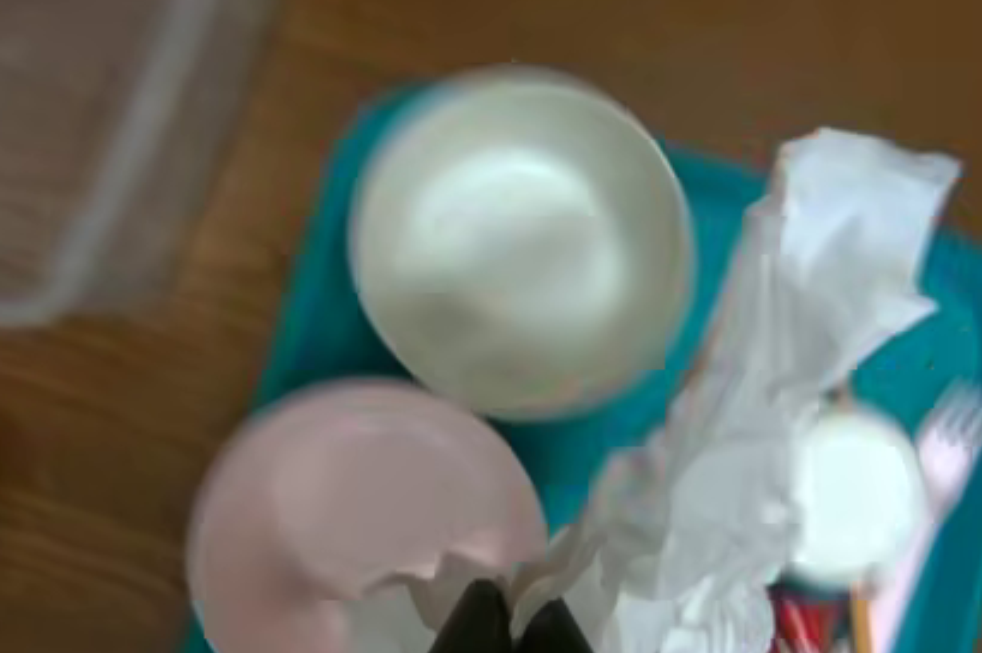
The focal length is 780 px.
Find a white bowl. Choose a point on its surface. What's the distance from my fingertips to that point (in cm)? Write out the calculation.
Where the fingertips would meet: pixel (506, 619), depth: about 9.5 cm
White bowl: pixel (519, 212), depth: about 31.2 cm
Forward = object depth - fingertip depth = 31.2 - 9.5 = 21.7 cm
Right of the fingertips: about 0.3 cm
Down from the fingertips: about -8.6 cm
Distance = sqrt(forward^2 + right^2 + down^2) = sqrt(21.7^2 + 0.3^2 + (-8.6)^2) = 23.3 cm
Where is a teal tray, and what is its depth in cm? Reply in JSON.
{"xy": [973, 342], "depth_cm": 33.6}
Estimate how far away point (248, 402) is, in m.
0.311
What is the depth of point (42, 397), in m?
0.303
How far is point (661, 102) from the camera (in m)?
0.333
